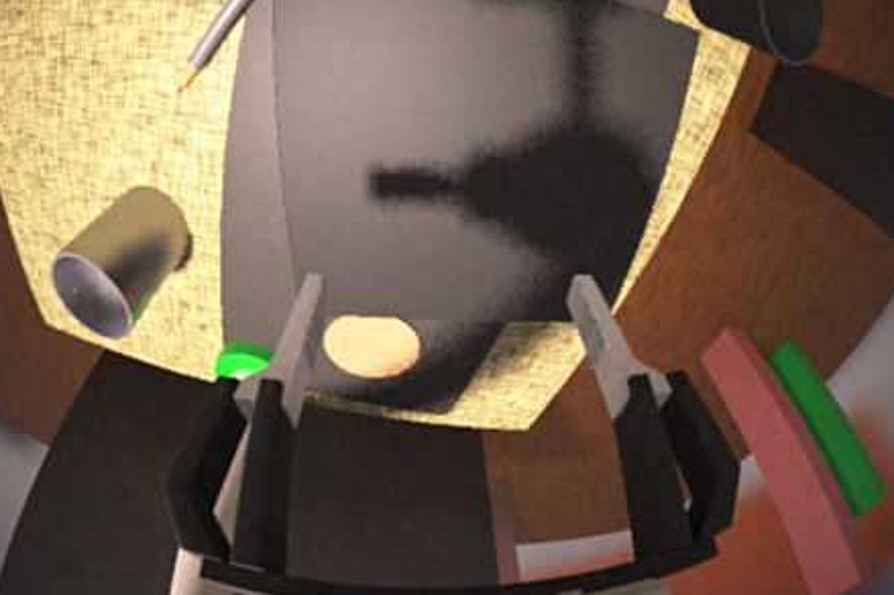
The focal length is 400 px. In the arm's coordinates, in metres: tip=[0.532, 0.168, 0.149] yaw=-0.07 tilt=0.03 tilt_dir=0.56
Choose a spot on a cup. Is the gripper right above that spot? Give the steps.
Cup: at (785, 9)
Going straight down, the gripper lands at: (438, 178)
Offset right in the picture: about 0.234 m
Offset up in the picture: about 0.149 m
Picture right, in the arm's axes = (cos(yaw), sin(yaw)) = (cos(-0.07), sin(-0.07)) = (0.998, -0.070)
Picture up, in the arm's axes = (-sin(yaw), cos(yaw)) = (0.070, 0.998)
Move = offset right * picture right + offset up * picture up = 0.234 * (0.998, -0.070) + 0.149 * (0.070, 0.998) = (0.244, 0.132) m
New position = tip + move = (0.532, 0.168) + (0.244, 0.132) = (0.776, 0.300) m
Distance to move = sqrt(0.244^2 + 0.132^2) = 0.277 m
Lined up (within 0.02 m)? 0.277 >= 0.02, so no
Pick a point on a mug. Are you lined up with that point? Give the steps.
Mug: at (125, 255)
Going straight down, the gripper lands at: (438, 178)
Offset right in the picture: about -0.217 m
Offset up in the picture: about -0.030 m
Picture right, in the arm's axes = (cos(yaw), sin(yaw)) = (cos(-0.07), sin(-0.07)) = (0.998, -0.070)
Picture up, in the arm's axes = (-sin(yaw), cos(yaw)) = (0.070, 0.998)
Move = offset right * picture right + offset up * picture up = -0.217 * (0.998, -0.070) + (-0.030) * (0.070, 0.998) = (-0.219, -0.015) m
New position = tip + move = (0.532, 0.168) + (-0.219, -0.015) = (0.313, 0.153) m
Distance to move = sqrt((-0.219)^2 + (-0.015)^2) = 0.220 m
Lined up (within 0.02 m)? 0.220 >= 0.02, so no
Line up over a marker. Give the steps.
Marker: at (233, 11)
Going straight down, the gripper lands at: (438, 178)
Offset right in the picture: about -0.129 m
Offset up in the picture: about 0.111 m
Picture right, in the arm's axes = (cos(yaw), sin(yaw)) = (cos(-0.07), sin(-0.07)) = (0.998, -0.070)
Picture up, in the arm's axes = (-sin(yaw), cos(yaw)) = (0.070, 0.998)
Move = offset right * picture right + offset up * picture up = -0.129 * (0.998, -0.070) + 0.111 * (0.070, 0.998) = (-0.121, 0.120) m
New position = tip + move = (0.532, 0.168) + (-0.121, 0.120) = (0.411, 0.288) m
Distance to move = sqrt((-0.121)^2 + 0.120^2) = 0.170 m
Lined up already (within 0.02 m)? 0.170 >= 0.02, so no
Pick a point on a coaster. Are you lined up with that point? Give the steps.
Coaster: at (371, 345)
Going straight down, the gripper lands at: (438, 178)
Offset right in the picture: about -0.058 m
Offset up in the picture: about -0.188 m
Picture right, in the arm's axes = (cos(yaw), sin(yaw)) = (cos(-0.07), sin(-0.07)) = (0.998, -0.070)
Picture up, in the arm's axes = (-sin(yaw), cos(yaw)) = (0.070, 0.998)
Move = offset right * picture right + offset up * picture up = -0.058 * (0.998, -0.070) + (-0.188) * (0.070, 0.998) = (-0.071, -0.184) m
New position = tip + move = (0.532, 0.168) + (-0.071, -0.184) = (0.461, -0.016) m
Distance to move = sqrt((-0.071)^2 + (-0.184)^2) = 0.197 m
Lined up (within 0.02 m)? 0.197 >= 0.02, so no
